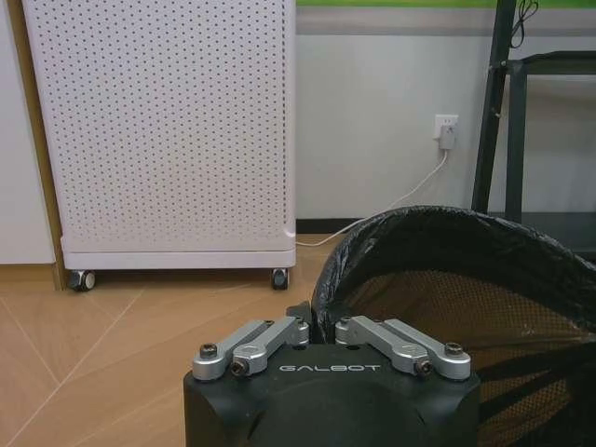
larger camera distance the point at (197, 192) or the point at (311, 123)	The point at (311, 123)
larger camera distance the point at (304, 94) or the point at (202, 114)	The point at (304, 94)
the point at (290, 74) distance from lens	78 cm
